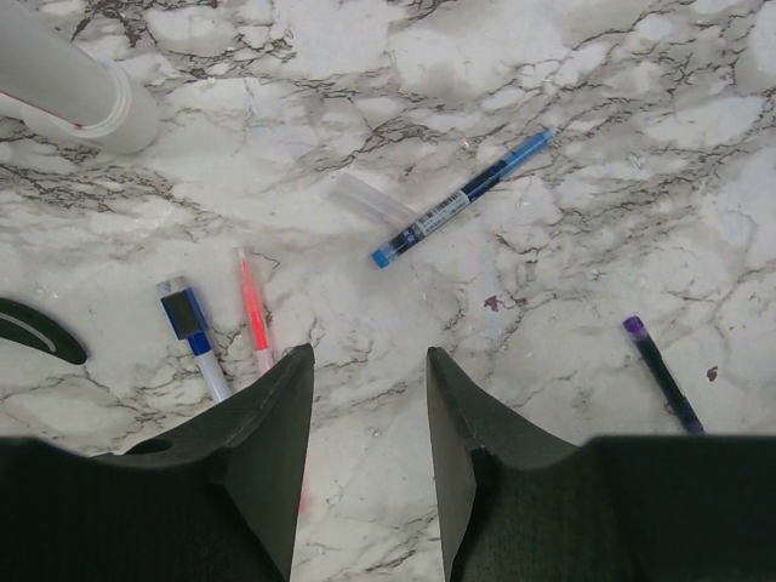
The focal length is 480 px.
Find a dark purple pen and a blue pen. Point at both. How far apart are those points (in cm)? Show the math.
Dark purple pen: at (634, 326), depth ~ 27.5 cm
Blue pen: at (535, 144), depth ~ 25.0 cm
Gap in the image plane ~ 11.8 cm
Depth gap = 27.5 - 25.0 = 2.5 cm
Distance = sqrt(gap in the image plane**2 + depth gap**2) = sqrt(11.8**2 + 2.5**2) = 12.1 cm
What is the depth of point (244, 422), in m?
0.087
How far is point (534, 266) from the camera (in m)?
0.266
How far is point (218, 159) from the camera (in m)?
0.234
